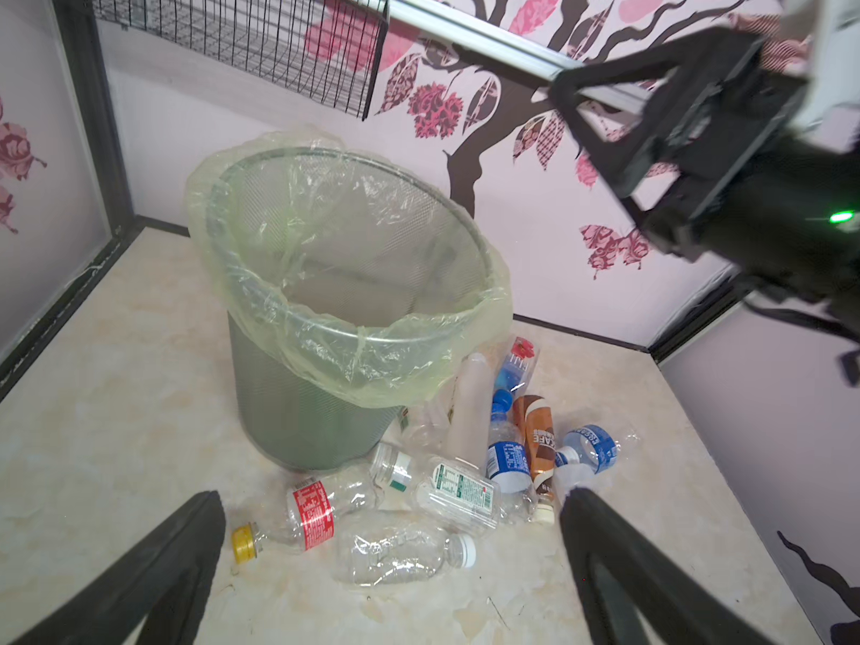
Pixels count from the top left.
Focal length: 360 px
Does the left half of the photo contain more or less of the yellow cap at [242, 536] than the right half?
more
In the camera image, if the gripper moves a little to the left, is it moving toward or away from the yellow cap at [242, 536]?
toward
